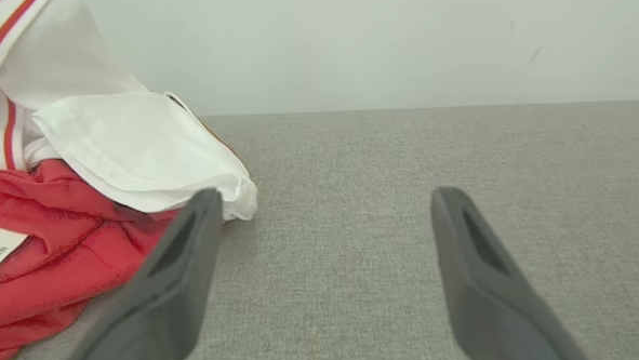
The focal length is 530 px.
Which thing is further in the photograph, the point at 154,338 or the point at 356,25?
the point at 356,25

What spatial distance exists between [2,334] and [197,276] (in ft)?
0.62

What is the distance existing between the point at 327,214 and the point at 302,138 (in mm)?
111

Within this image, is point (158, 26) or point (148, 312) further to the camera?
point (158, 26)

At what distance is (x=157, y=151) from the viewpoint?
302 mm

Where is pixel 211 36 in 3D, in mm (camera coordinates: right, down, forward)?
(-124, -167, 610)

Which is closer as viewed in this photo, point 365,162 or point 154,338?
point 154,338

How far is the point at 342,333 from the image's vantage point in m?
0.24

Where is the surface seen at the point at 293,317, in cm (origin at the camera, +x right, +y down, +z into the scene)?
(-1.2, 6.5, 24.6)

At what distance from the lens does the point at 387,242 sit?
0.29 m

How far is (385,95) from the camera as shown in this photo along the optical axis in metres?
0.64

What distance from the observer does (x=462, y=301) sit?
0.09 meters

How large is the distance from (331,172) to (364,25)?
304mm

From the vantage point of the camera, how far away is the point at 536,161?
357 mm

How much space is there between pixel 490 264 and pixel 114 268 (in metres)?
0.21

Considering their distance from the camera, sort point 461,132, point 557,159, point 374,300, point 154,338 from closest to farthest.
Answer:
point 154,338 → point 374,300 → point 557,159 → point 461,132

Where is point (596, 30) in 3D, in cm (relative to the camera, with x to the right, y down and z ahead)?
(32.3, -17.3, 60.3)

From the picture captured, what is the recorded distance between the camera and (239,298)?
25.7cm

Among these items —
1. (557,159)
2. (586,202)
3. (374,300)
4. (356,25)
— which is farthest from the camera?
(356,25)

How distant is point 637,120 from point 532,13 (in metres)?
0.22

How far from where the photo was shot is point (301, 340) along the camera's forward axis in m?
0.23

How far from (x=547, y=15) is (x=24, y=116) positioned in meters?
0.55

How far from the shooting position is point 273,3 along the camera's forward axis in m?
0.59
